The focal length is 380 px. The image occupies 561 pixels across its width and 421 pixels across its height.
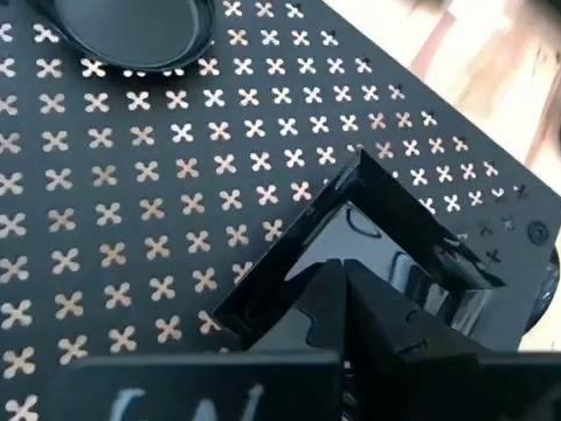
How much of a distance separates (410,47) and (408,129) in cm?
23.2

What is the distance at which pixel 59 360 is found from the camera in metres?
0.10

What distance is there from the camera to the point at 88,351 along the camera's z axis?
98 mm

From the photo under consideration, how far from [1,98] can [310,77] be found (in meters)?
0.09

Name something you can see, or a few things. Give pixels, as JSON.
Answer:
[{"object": "square plate", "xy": [366, 253]}]

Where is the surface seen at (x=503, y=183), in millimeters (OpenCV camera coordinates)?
(88, -11, 142)

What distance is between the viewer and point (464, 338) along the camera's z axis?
61 mm

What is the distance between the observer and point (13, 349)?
95 millimetres

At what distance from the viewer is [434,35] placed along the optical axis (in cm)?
33.7

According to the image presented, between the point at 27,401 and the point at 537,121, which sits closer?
the point at 27,401

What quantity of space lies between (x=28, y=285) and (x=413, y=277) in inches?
4.28

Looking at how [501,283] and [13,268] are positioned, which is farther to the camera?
[501,283]

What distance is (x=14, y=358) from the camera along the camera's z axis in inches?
3.73

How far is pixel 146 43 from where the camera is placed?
0.12m

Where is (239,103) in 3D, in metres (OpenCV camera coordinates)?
(-0.013, -0.035, 0.125)

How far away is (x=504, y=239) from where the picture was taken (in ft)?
0.45

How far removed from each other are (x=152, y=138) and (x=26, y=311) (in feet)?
0.18

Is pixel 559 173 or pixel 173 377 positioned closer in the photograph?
pixel 173 377
